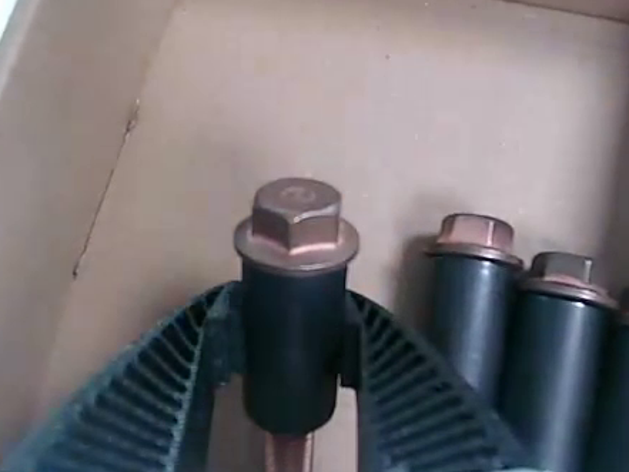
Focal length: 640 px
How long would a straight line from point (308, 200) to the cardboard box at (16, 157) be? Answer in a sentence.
The 3D distance between point (308, 200) and the cardboard box at (16, 157) comes to 6.2 cm.

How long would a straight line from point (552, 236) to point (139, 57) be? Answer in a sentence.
The 3D distance between point (552, 236) and point (139, 57) comes to 11.2 cm.

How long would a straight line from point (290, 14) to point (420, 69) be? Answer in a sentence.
The 3D distance between point (290, 14) and point (420, 69) comes to 3.9 cm.

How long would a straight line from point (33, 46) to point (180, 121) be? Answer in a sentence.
The 3D distance between point (33, 46) and point (180, 121) comes to 4.9 cm.

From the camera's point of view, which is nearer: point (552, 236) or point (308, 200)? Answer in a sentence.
Of point (552, 236) and point (308, 200), the lower depth value goes to point (308, 200).

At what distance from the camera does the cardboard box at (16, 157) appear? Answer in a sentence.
The camera sees the cardboard box at (16, 157) at a depth of 12.8 cm.

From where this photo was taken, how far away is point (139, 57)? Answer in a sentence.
Point (139, 57) lies at roughly 16.4 cm from the camera.

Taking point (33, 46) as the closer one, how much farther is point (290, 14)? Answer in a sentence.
The distance from the camera to point (290, 14) exceeds that to point (33, 46) by 4.8 cm.

